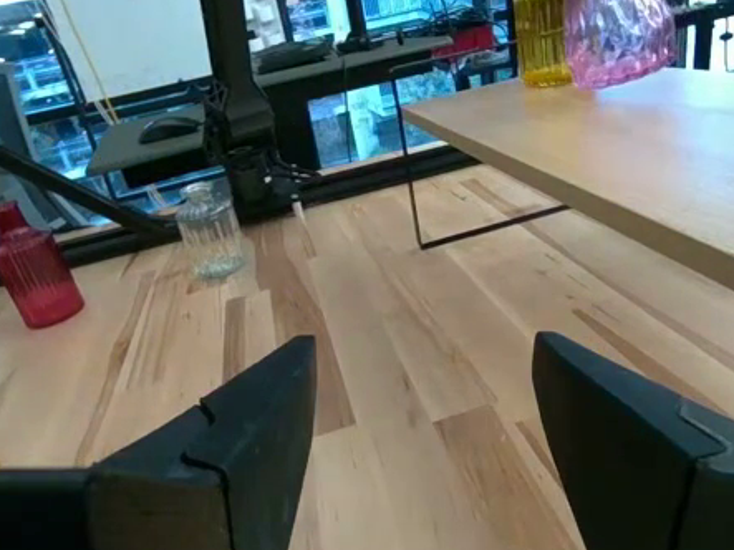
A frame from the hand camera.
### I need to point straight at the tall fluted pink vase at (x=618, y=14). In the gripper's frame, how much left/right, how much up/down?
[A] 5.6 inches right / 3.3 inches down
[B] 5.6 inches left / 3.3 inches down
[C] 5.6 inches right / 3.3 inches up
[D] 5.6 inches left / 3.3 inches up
C

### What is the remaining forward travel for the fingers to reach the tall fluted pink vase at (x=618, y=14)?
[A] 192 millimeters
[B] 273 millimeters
B

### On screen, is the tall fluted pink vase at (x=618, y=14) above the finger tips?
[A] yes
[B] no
A

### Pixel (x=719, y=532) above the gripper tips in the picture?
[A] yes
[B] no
B

